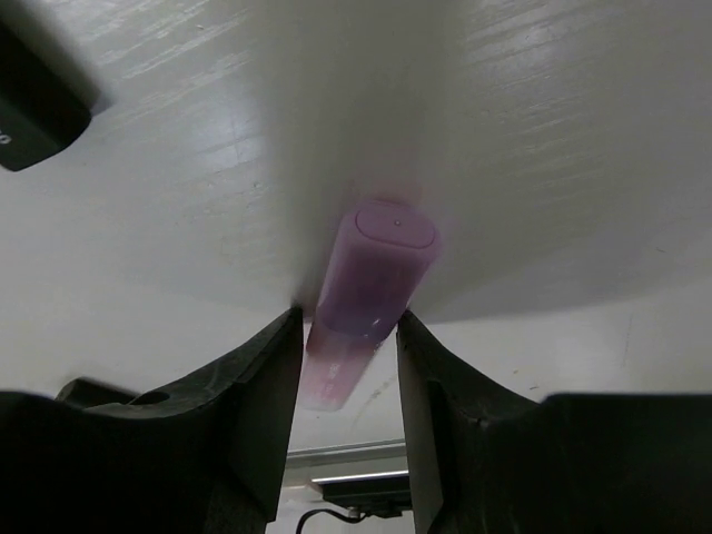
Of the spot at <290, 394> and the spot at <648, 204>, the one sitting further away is the spot at <290, 394>.
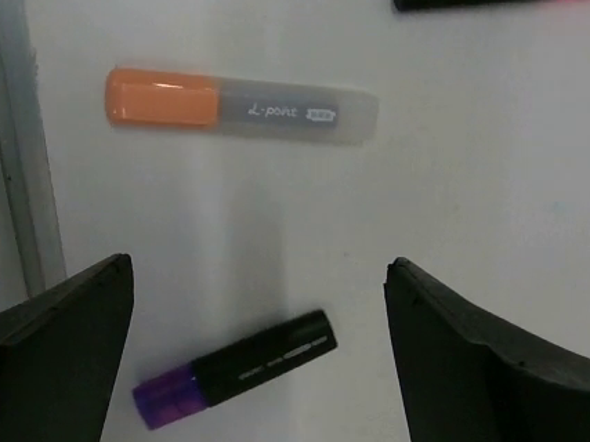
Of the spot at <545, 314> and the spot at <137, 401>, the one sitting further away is the spot at <545, 314>.
